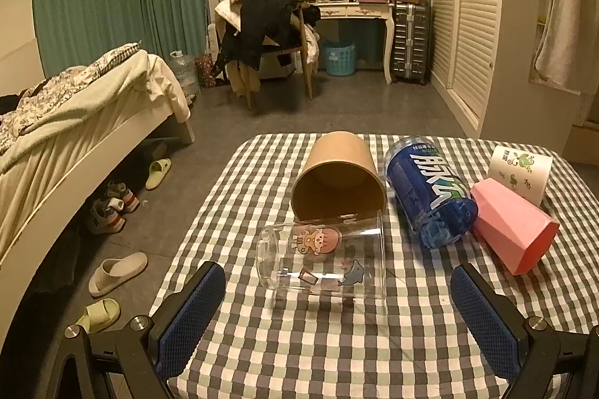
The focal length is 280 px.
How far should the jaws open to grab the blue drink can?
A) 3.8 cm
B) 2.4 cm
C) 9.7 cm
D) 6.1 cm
D
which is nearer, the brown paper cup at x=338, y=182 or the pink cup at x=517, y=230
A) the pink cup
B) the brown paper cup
A
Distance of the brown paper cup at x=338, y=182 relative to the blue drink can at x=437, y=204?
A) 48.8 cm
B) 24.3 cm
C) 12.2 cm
C
